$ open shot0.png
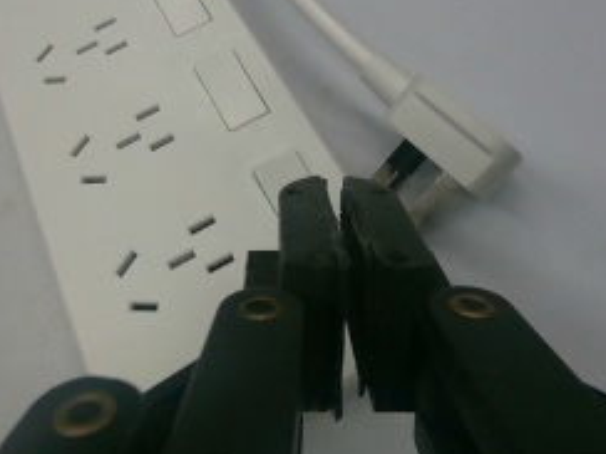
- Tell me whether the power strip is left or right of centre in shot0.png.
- left
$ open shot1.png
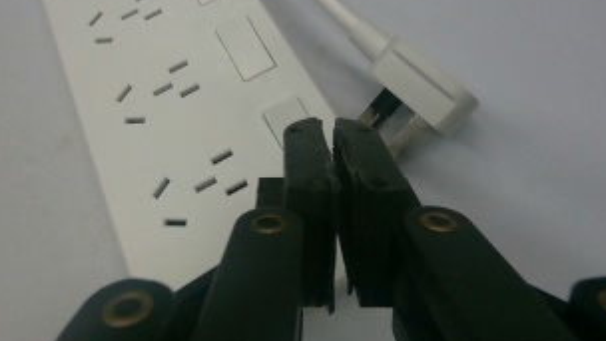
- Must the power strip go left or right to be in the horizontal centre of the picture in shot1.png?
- right
